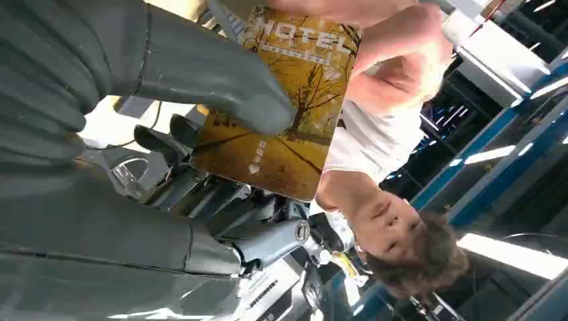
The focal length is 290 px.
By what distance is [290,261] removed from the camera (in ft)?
17.50

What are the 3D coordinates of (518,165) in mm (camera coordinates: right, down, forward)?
(3079, 38, 3782)

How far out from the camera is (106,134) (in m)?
0.53

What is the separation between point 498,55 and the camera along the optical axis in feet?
17.82

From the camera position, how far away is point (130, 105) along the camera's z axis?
19.58 inches

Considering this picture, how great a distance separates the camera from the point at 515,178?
3799 mm

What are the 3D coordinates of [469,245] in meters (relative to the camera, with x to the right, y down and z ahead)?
(1.944, 0.877, 3.025)

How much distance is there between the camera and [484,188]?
3845 millimetres

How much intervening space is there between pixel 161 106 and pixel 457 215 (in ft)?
13.99

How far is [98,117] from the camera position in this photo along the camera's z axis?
48.3 centimetres

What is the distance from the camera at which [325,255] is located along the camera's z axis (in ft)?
6.20

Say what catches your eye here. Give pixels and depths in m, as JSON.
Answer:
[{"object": "card", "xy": [320, 107], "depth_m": 0.123}]
